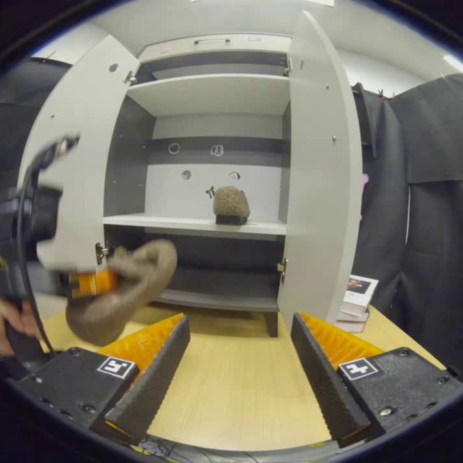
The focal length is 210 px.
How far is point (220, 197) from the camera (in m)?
0.40
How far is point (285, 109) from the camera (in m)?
0.57
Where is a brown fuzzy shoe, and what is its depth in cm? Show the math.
Pixel: (231, 209)
Edge pixels: (213, 205), (248, 205)
Size in pixels = 248 - 213 = 35 px
Actual size ≈ 7.1 cm
Distance = focal length * actual size / size in pixels = 210 * 7.1 / 35 = 42.6 cm
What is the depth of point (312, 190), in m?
0.29
